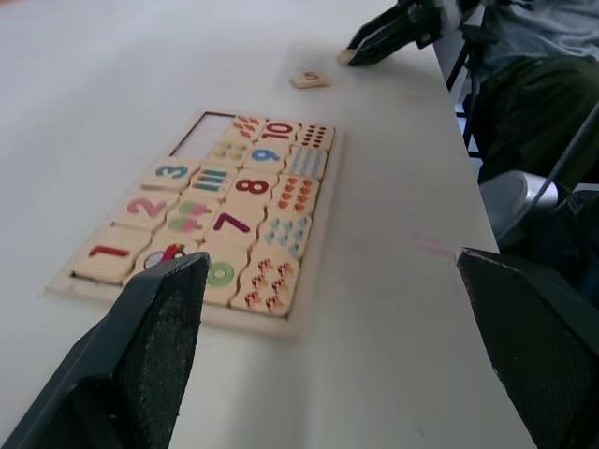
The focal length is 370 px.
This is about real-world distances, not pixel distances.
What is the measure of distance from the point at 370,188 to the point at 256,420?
16.8cm

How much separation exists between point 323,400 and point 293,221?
0.346 feet

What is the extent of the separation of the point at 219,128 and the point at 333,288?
0.185m

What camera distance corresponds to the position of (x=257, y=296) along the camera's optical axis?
0.596ft

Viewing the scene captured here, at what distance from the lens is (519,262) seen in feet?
0.275

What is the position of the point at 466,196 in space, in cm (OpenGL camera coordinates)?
(11.7, 2.0, -25.6)

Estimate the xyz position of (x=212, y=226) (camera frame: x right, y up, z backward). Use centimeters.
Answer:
(-5.1, -0.1, -21.6)

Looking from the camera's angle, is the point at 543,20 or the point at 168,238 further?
the point at 543,20

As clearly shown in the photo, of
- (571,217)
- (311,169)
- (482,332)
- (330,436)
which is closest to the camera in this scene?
(482,332)

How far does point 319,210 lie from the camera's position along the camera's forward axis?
0.234 meters

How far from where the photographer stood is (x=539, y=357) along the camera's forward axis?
70 mm

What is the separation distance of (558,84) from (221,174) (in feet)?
2.721

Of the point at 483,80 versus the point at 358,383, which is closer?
the point at 358,383

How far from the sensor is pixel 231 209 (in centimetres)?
22.9

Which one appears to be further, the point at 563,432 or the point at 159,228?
the point at 159,228

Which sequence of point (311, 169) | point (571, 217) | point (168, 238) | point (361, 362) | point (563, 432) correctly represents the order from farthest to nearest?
point (571, 217), point (311, 169), point (168, 238), point (361, 362), point (563, 432)

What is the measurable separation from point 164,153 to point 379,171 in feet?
0.532

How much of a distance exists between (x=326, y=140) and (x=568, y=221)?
24.7 centimetres

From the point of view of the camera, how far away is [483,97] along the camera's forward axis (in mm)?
896

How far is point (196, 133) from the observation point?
0.302 metres

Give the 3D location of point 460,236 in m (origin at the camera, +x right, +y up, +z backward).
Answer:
(0.100, -0.007, -0.227)

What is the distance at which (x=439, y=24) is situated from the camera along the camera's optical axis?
0.373m

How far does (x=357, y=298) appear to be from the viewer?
188 mm
